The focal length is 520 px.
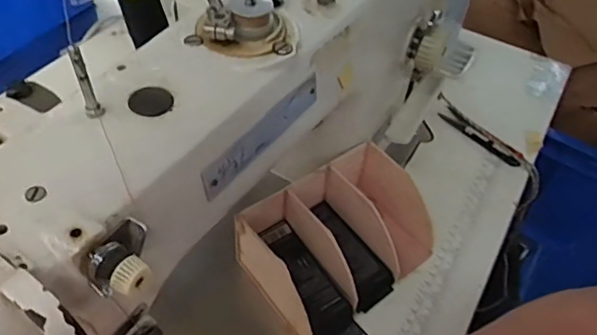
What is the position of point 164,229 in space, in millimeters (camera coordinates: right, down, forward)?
(-63, 29, 246)

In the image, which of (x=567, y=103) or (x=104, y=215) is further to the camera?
(x=567, y=103)

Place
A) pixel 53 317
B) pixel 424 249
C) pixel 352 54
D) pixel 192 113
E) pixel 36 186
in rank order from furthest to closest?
pixel 424 249, pixel 352 54, pixel 192 113, pixel 36 186, pixel 53 317

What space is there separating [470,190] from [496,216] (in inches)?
1.55

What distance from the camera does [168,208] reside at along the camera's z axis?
244mm

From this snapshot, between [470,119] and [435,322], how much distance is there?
25.5 centimetres

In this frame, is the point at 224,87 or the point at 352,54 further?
the point at 352,54

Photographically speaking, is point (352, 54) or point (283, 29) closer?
point (283, 29)

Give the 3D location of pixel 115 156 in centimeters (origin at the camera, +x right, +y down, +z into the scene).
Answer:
(-8.0, -0.5, 22.8)

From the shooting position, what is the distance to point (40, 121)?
9.82 inches

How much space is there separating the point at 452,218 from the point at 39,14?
36.70 inches

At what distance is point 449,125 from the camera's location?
1.935 feet

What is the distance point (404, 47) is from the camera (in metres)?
0.46

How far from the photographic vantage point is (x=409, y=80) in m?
0.54

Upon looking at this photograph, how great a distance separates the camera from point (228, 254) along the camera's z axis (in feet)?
1.43

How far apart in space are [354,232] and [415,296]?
74 millimetres

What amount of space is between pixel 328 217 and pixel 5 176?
0.30 meters

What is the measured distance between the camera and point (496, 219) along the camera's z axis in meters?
0.51

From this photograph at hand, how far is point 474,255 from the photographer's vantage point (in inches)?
18.91

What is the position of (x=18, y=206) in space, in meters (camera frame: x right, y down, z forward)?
(-0.113, 0.016, 0.212)

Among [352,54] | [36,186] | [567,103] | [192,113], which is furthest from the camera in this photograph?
[567,103]

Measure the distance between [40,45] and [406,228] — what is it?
36.39 inches

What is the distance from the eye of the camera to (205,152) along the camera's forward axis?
0.839ft
